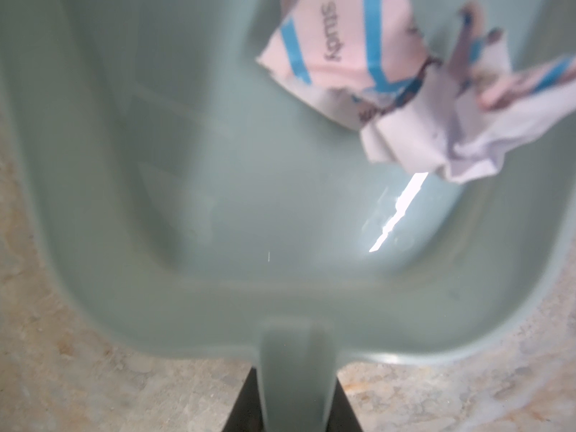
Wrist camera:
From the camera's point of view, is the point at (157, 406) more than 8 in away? No
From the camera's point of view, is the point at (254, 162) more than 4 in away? No
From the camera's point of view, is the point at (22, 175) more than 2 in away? Yes
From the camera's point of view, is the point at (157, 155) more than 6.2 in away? No
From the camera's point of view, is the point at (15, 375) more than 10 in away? No
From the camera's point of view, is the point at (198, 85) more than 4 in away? No
